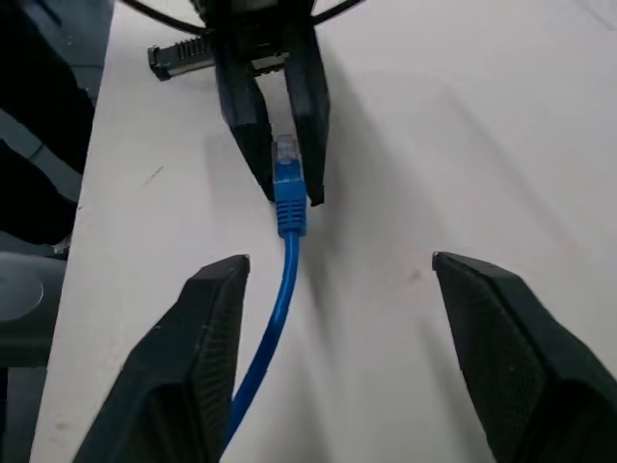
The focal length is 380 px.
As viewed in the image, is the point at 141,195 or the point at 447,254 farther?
the point at 141,195

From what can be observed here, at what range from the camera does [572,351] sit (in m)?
0.062

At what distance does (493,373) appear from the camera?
7.2 centimetres

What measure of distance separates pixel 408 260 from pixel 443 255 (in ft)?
0.270

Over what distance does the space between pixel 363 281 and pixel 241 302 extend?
0.094 meters

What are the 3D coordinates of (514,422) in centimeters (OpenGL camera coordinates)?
(3.7, -3.3, -6.6)

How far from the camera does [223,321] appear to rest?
7.4 cm

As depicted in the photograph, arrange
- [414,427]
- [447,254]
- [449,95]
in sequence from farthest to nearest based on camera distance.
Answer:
[449,95], [414,427], [447,254]

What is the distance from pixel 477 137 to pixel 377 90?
0.231 ft

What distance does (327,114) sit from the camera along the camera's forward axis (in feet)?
0.478

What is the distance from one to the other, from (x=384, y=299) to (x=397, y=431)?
0.053 metres

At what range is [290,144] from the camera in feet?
0.489

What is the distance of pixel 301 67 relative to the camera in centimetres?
14.6

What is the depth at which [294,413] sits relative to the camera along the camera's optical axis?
0.147 metres

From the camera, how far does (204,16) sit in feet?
0.504

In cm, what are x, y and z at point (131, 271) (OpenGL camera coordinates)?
(-8.4, -2.0, -18.4)

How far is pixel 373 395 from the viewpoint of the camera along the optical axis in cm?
14.9

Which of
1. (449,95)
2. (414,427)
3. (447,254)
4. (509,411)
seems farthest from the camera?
(449,95)

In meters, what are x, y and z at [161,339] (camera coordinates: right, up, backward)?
(-0.024, -0.018, -0.064)

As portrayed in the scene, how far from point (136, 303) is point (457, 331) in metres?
0.142

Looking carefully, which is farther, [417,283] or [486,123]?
[486,123]

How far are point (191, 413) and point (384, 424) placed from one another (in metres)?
0.107

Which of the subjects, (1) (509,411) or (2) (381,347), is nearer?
(1) (509,411)
